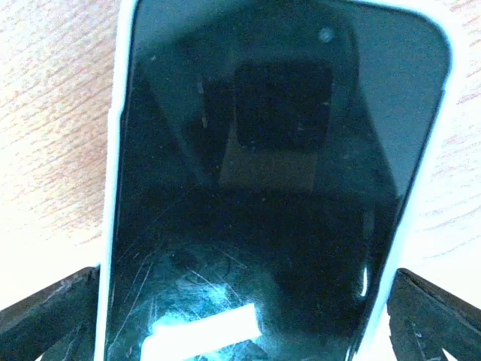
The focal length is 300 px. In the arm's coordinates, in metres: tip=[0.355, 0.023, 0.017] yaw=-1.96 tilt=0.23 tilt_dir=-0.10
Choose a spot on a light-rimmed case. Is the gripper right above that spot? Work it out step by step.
Light-rimmed case: pixel (270, 187)
Going straight down, the gripper lands at: (244, 279)
Error right in the image ≈ 0.008 m
Error up in the image ≈ 0.033 m
Image right, in the arm's axes = (cos(yaw), sin(yaw)) = (cos(-1.96), sin(-1.96)) = (-0.379, -0.925)
Image up, in the arm's axes = (-sin(yaw), cos(yaw)) = (0.925, -0.379)
Move = error right × image right + error up × image up = 0.008 × (-0.379, -0.925) + 0.033 × (0.925, -0.379) = (0.027, -0.020) m
New position = tip + move = (0.355, 0.023) + (0.027, -0.020) = (0.382, 0.003) m
Distance to move = √(0.027² + (-0.020)²) = 0.034 m
Lined up (within 0.02 m)? 0.034 ≥ 0.02, so no
